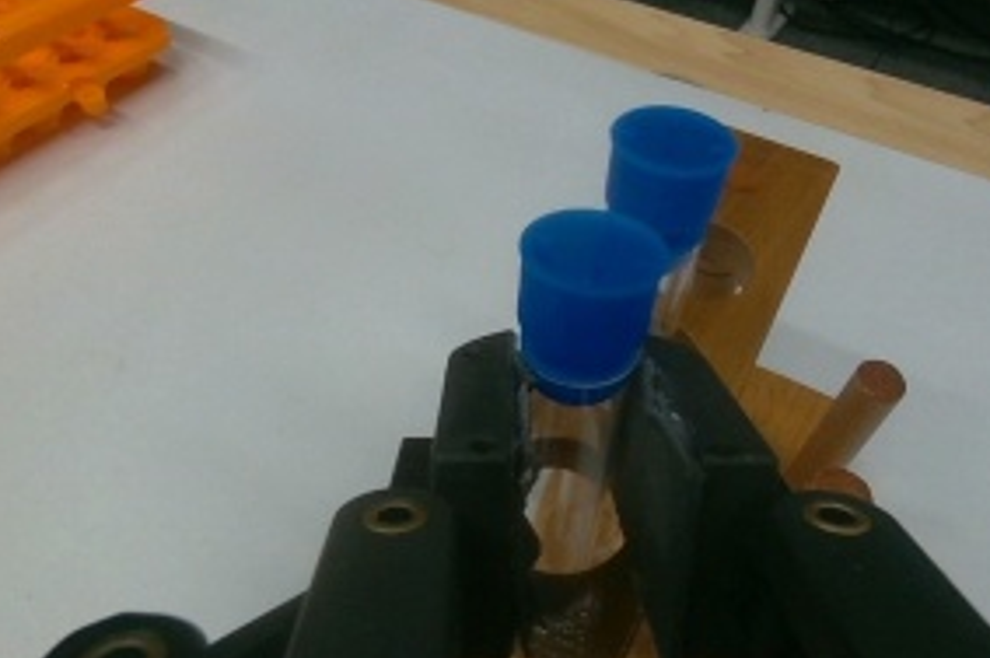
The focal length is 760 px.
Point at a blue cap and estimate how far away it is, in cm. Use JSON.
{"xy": [596, 260], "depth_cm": 7.3}
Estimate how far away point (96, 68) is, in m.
0.299
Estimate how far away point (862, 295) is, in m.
0.256
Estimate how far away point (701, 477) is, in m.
0.072
